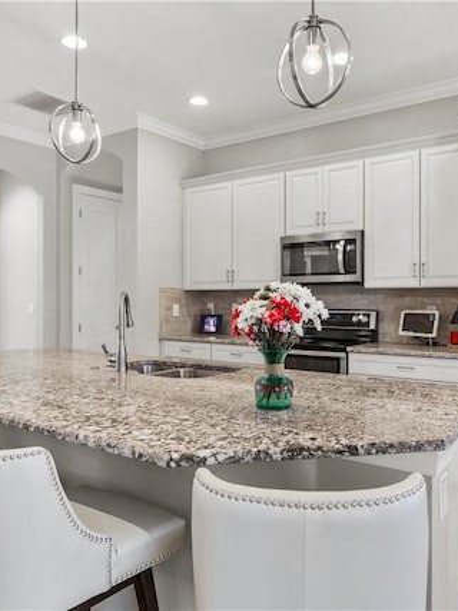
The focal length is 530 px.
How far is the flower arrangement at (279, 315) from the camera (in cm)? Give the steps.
Edges: (230, 317), (329, 317)
Real span ≈ 28.6 cm
Span in the image = 329 - 230 = 99 px
Distance = focal length × real span / span in the image = 530 × 28.6 / 99 = 153.1 cm
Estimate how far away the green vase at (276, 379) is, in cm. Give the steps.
Edges: (275, 348), (275, 411)
Real span ≈ 19.0 cm
Span in the image = 411 - 348 = 63 px
Distance = focal length × real span / span in the image = 530 × 19.0 / 63 = 159.8 cm
